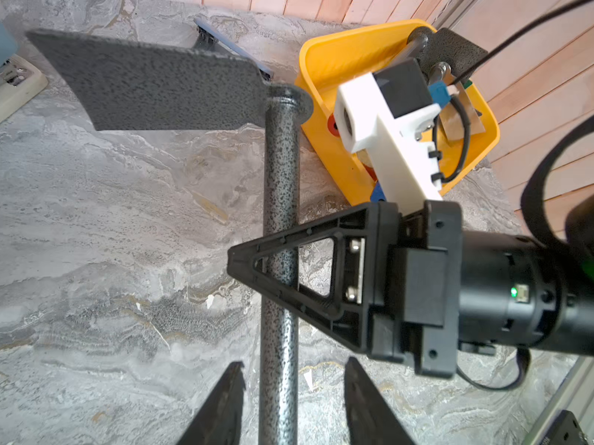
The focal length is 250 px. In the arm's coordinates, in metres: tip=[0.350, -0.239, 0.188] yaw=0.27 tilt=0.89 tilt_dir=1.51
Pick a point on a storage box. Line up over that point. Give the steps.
Storage box: pixel (328, 58)
Spot straight below the gripper: (228, 343)
Error right in the picture ~ 0.097 m
Error up in the picture ~ 0.340 m
Picture right, in the arm's axes = (cos(yaw), sin(yaw)) = (cos(0.27), sin(0.27)) = (0.964, 0.267)
Picture up, in the arm's axes = (-sin(yaw), cos(yaw)) = (-0.267, 0.964)
Move = error right * picture right + error up * picture up = 0.097 * (0.964, 0.267) + 0.340 * (-0.267, 0.964) = (0.003, 0.354) m
New position = tip + move = (0.350, -0.239) + (0.003, 0.354) = (0.353, 0.115) m
Distance to move = sqrt(0.003**2 + 0.354**2) = 0.354 m
Lined up to begin with (within 0.02 m)? 0.354 >= 0.02, so no
